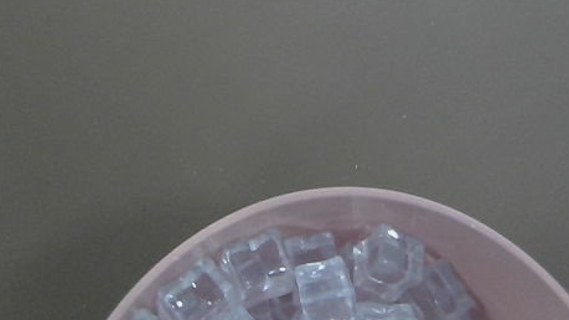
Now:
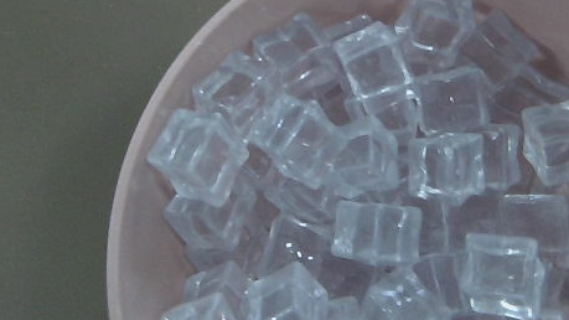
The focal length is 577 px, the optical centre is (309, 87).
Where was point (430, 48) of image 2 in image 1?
[380, 282]
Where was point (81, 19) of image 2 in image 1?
[68, 140]
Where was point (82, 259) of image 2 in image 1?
out of view
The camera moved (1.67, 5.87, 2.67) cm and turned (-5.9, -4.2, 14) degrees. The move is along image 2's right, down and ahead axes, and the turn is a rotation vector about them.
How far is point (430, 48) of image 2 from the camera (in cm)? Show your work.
Match in image 1: (380, 282)
Lens distortion: small
Corrected for the turn = (380, 282) rotated by (5.9, 4.2, -14) degrees = (458, 193)
Parallax in y = 193 - 48 = 145 px
Pixels from centre = 193 - 87 = 106 px
Depth = (focal length · move down - pixels from centre · move ahead) / parallax = (577 · 5.87 - 106 · 2.67) / 145 = (3386.99 - 283.02) / 145 = 3103.97 / 145 = 21.4 cm
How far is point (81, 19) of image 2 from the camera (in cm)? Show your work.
Match in image 1: (68, 140)
Lens distortion: small
Corrected for the turn = (68, 140) rotated by (5.9, 4.2, -14) degrees = (130, 130)
Parallax in y = 130 - 19 = 111 px
Pixels from centre = 130 - 87 = 43 px
Depth = (focal length · move down - pixels from centre · move ahead) / parallax = (577 · 5.87 - 43 · 2.67) / 111 = (3386.99 - 114.81) / 111 = 3272.18 / 111 = 29.5 cm
